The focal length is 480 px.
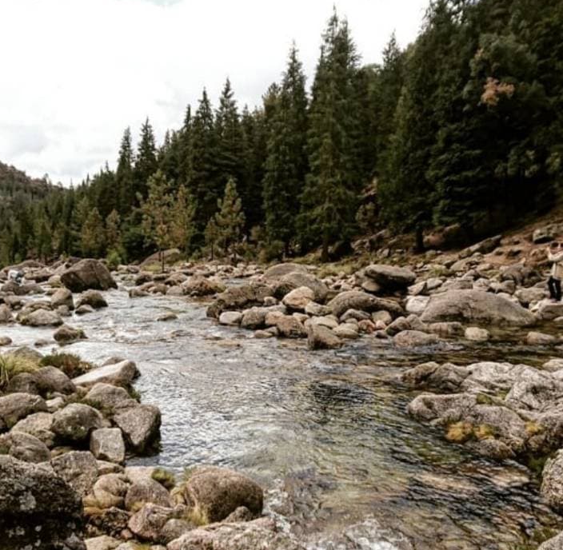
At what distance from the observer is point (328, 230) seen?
130 feet

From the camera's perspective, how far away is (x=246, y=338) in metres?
16.5

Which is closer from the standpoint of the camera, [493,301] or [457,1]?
[493,301]

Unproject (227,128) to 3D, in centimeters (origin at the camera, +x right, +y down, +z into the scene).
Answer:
(-683, -1849, 6155)

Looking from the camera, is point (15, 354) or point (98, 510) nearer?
point (98, 510)

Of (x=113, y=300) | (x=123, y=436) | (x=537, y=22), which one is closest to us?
(x=123, y=436)

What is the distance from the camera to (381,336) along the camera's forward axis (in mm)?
16242

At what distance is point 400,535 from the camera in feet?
17.6

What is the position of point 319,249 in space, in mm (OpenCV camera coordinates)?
(3549, -2336, 45402)

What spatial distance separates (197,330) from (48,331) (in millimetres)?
5644

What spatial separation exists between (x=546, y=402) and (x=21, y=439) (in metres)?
8.59

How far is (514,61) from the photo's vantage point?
32.5m

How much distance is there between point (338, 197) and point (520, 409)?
32196mm

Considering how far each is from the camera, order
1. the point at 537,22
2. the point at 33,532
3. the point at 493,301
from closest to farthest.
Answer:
the point at 33,532, the point at 493,301, the point at 537,22

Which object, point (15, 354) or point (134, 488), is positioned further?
point (15, 354)

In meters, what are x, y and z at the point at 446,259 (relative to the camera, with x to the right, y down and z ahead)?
(10.57, -0.98, 31.19)

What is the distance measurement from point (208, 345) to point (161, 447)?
7.67 metres

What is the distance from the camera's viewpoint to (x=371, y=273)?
77.0 ft

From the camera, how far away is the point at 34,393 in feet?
29.2

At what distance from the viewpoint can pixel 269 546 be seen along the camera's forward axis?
3.68m

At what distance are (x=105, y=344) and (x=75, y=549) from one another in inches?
493

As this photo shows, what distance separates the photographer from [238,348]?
15.1 metres

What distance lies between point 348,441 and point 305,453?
84 cm
